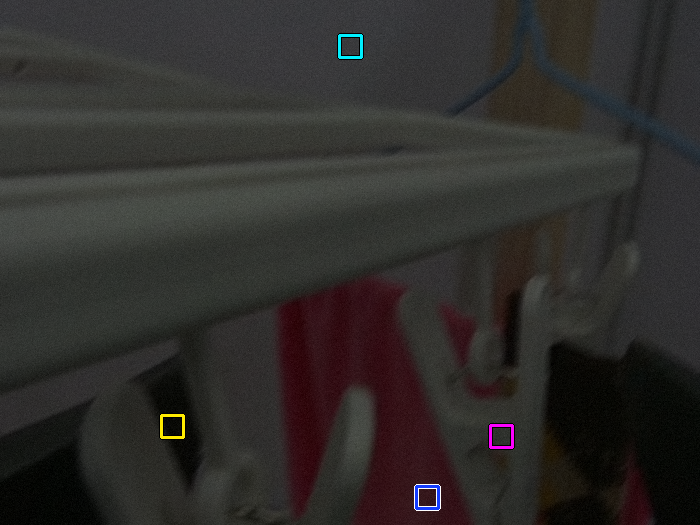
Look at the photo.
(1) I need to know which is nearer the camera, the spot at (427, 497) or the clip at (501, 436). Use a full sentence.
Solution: For the spot at (427, 497) versus the clip at (501, 436), closer to the camera is the clip at (501, 436).
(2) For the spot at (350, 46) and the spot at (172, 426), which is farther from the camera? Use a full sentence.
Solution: Seen from the camera, of the spot at (350, 46) and the spot at (172, 426) the further one is the spot at (350, 46).
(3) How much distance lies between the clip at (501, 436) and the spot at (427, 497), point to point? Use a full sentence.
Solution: The real-world distance between the clip at (501, 436) and the spot at (427, 497) is approximately 9.1 inches.
